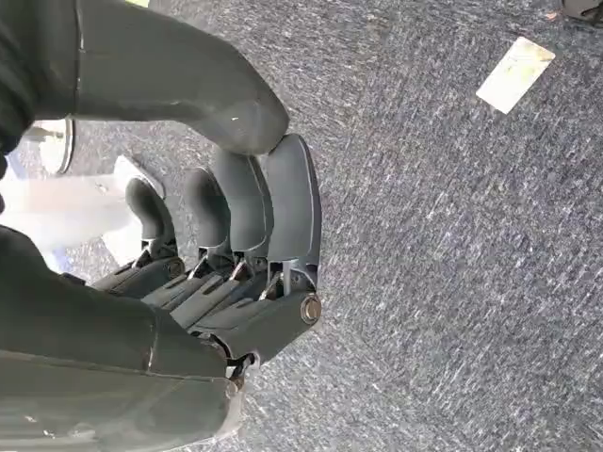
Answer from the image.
The real width of the small pale rectangle at (515,72) is roughly 2.1 inches.
From where the picture was taken, the small pale rectangle at (515,72) is about 21.5 inches away.
